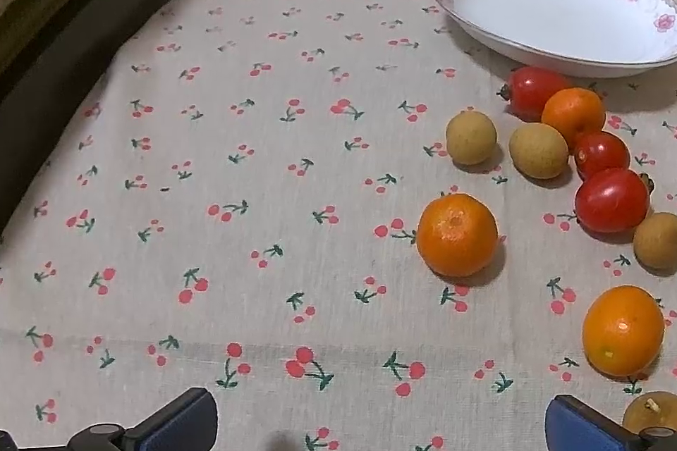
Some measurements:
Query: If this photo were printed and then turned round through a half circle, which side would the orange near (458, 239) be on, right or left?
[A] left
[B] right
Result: A
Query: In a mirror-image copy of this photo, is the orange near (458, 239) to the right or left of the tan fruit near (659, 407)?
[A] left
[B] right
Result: B
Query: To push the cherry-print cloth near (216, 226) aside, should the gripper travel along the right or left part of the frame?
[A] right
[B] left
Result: B
